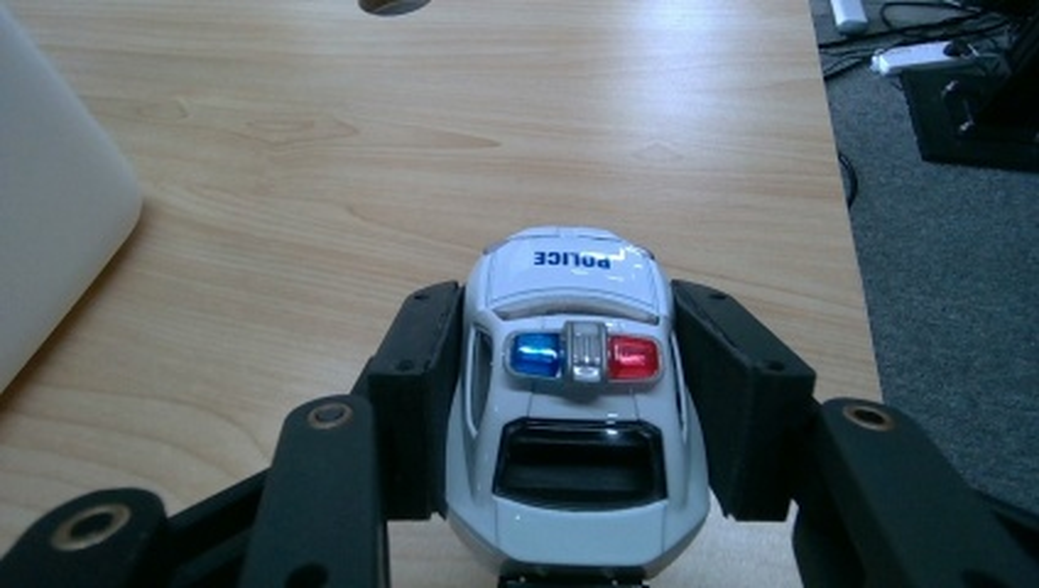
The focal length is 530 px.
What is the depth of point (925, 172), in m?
1.085
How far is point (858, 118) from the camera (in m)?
1.191
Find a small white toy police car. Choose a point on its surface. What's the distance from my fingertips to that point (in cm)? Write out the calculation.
Where the fingertips would meet: at (560, 324), depth ≈ 11.2 cm
Small white toy police car: at (579, 466), depth ≈ 7.5 cm
Ahead = object depth − fingertip depth = 7.5 − 11.2 = -3.7 cm
Right of the fingertips ≈ 0.0 cm
Down from the fingertips ≈ 1.8 cm
Distance = √(ahead² + right² + down²) = √((-3.7)² + 0.0² + 1.8²) = 4.1 cm
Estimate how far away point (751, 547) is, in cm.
14.9
